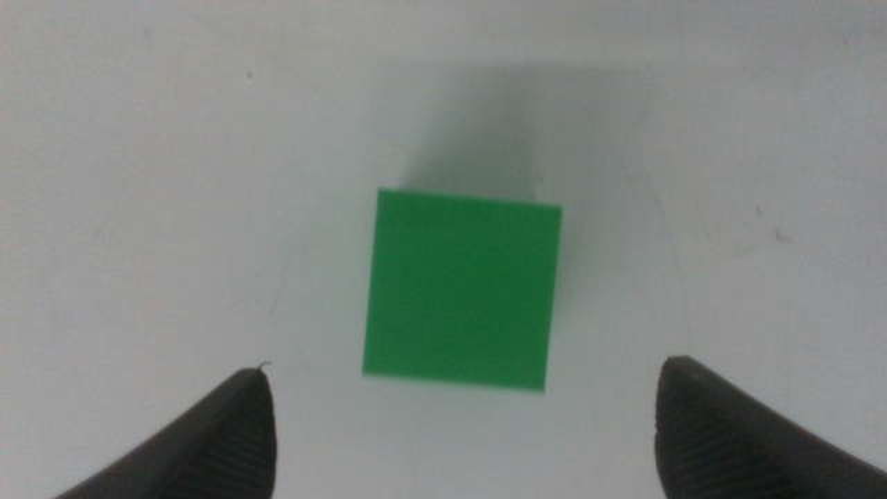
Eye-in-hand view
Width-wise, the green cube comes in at 5 cm.
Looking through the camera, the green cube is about 17 cm away.
